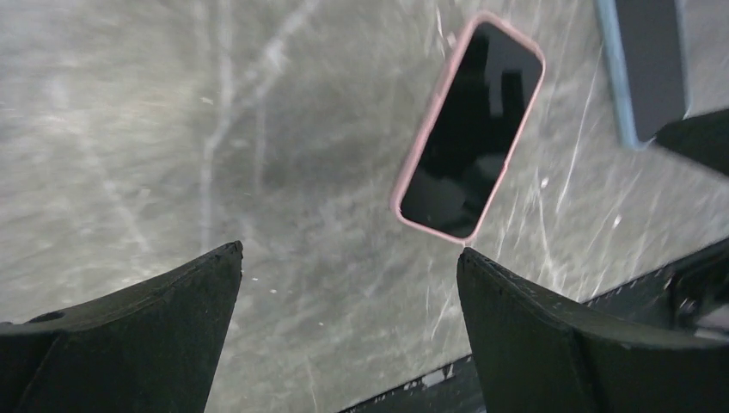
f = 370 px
Input: distance camera the surface at x=206, y=377
[a] 11.7 centimetres
[b] 6.8 centimetres
Output: a
Input: From where this photo was taken, how far away is the surface at x=424, y=347?
[a] 127.7 centimetres
[b] 62.3 centimetres
[c] 30.4 centimetres
[d] 14.8 centimetres
Output: c
Input: Find the distance between the surface at x=281, y=256 and the surface at x=431, y=162.
[a] 11.8 centimetres
[b] 37.2 centimetres
[c] 65.9 centimetres
[d] 21.0 centimetres
Output: a
Input: Kindly provide the distance between the surface at x=206, y=377 and the surface at x=424, y=347.
[a] 22.0 centimetres
[b] 48.2 centimetres
Output: a
Input: How much distance separates the camera from the surface at x=431, y=162?
[a] 25.2 centimetres
[b] 16.8 centimetres
[c] 37.8 centimetres
Output: a
